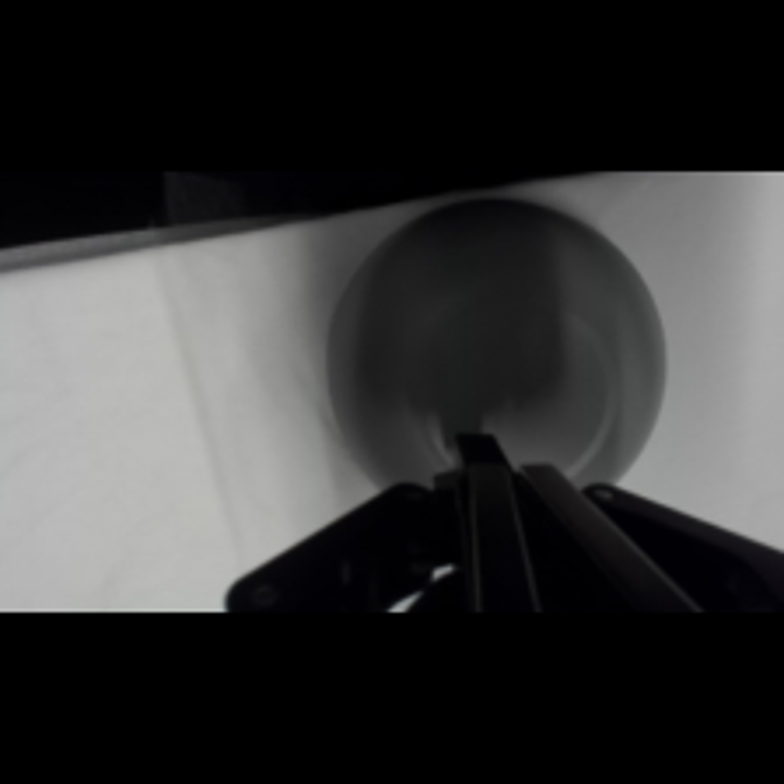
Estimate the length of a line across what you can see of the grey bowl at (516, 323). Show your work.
Real size ≈ 15.5 cm
Edges: (330, 343), (663, 343)
Size in pixels = 663 - 330 = 333 px
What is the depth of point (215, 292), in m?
0.220
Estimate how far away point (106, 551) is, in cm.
25.6
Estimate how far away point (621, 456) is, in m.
0.195
